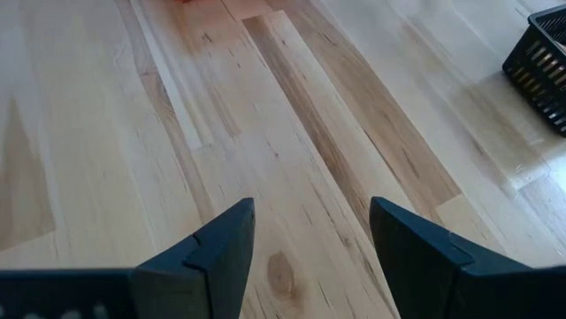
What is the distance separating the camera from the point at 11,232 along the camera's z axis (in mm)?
180

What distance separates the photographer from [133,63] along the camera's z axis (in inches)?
9.54

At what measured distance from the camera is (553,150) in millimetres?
251

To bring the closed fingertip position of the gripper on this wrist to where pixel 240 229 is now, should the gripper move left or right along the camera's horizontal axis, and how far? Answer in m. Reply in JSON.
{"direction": "left", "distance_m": 0.025}

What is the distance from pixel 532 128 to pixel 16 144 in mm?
421

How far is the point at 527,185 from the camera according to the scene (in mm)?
233

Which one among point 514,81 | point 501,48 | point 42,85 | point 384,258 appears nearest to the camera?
point 384,258

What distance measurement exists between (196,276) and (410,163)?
0.687 feet

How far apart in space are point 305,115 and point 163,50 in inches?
5.46

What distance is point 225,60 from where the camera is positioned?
25.4 centimetres

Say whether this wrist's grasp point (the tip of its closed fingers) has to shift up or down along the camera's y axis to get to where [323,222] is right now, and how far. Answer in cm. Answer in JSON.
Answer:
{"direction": "down", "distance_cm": 2.6}

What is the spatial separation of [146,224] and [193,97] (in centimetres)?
10.6

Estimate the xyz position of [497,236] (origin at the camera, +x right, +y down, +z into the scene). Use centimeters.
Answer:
(15.5, 5.7, 21.2)

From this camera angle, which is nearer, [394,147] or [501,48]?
[394,147]

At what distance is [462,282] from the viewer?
0.057 meters

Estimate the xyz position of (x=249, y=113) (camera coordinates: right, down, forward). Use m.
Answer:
(-0.032, -0.037, 0.234)

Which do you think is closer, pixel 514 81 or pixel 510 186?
pixel 510 186

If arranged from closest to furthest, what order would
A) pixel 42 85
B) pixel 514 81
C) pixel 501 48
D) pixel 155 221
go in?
pixel 155 221, pixel 42 85, pixel 514 81, pixel 501 48

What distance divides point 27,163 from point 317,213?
20.6 centimetres

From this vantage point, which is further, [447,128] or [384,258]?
[447,128]

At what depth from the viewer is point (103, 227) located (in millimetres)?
186

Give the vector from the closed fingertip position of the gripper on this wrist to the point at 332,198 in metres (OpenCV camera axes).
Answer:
(0.021, 0.010, 0.102)

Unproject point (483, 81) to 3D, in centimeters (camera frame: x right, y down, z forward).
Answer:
(18.8, -7.6, 27.6)

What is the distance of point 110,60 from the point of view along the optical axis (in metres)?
0.241

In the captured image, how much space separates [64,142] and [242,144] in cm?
13.0

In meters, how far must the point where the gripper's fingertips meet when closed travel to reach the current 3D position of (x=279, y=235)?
0.095

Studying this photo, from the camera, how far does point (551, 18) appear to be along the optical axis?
0.248 meters
